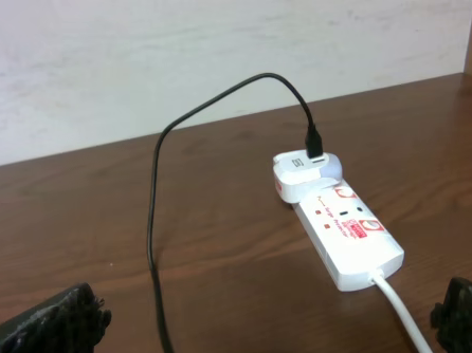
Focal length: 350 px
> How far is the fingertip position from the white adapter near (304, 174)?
Around 0.259 meters.
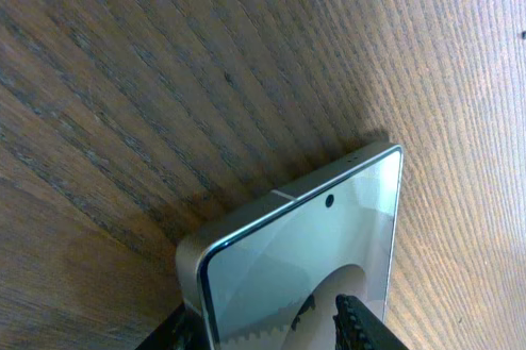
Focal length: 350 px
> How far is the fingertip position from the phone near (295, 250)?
Around 0.022 meters.
